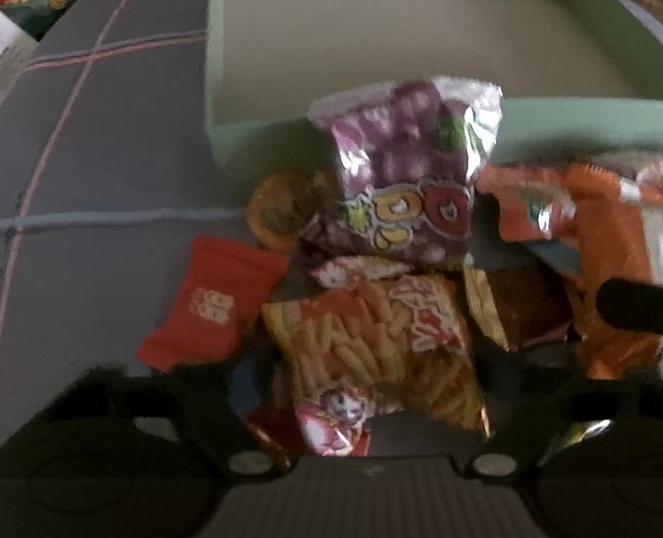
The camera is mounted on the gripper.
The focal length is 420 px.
Which of the purple bag seen at (x=407, y=174) and the spot at (x=16, y=205) is at the front, depth-wise?
A: the spot at (x=16, y=205)
B: the purple bag seen at (x=407, y=174)
Answer: B: the purple bag seen at (x=407, y=174)
Estimate the camera's range to the spot at (x=442, y=471).
A: 6 cm
B: 3 cm
Answer: A: 6 cm
does the camera sit more than 60 cm from the spot at (x=585, y=34)
A: Yes
B: No
Answer: B: No
Need to know if the spot at (x=85, y=347) is further from the camera than the spot at (x=635, y=213).
A: No
B: Yes
Answer: B: Yes
what depth is the spot at (x=180, y=293) at
A: 10 cm
B: 18 cm
C: 55 cm
D: 31 cm
Answer: B: 18 cm
Could you work out the distance between the spot at (x=635, y=213) and the spot at (x=85, y=347)?
A: 13 cm
B: 27 cm
Answer: B: 27 cm
camera to the spot at (x=380, y=424) distance pls
A: 10 cm
B: 17 cm
Answer: B: 17 cm
